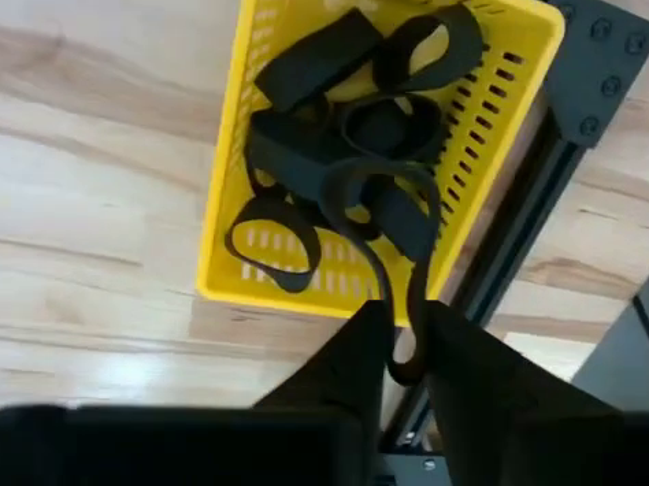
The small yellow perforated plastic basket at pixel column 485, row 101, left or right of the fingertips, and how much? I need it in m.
0.04 meters to the right or so.
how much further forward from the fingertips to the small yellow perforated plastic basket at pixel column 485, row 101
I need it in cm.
11 centimeters or so.
